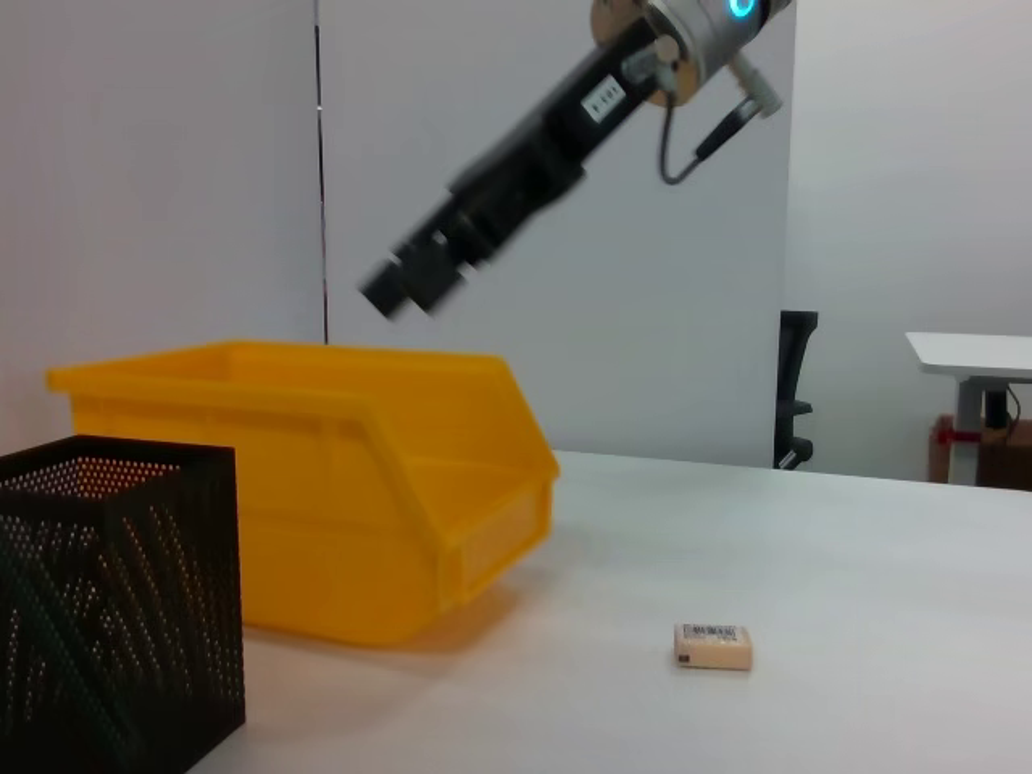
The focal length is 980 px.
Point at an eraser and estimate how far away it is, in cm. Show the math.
Pixel: (715, 645)
Endpoints: (675, 645), (752, 649)
Apparent size = √((752 − 675)² + (649 − 645)²) = 77 px
True size ≈ 3.3 cm
Depth = focal length × true size ÷ apparent size = 980 × 3.3 ÷ 77 = 42.0 cm
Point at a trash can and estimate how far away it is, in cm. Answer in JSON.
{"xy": [323, 470], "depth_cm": 43.2}
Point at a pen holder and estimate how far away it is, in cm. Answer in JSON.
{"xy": [113, 613], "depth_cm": 32.0}
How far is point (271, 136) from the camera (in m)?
0.809
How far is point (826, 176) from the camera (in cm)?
255.6
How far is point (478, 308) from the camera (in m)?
0.871
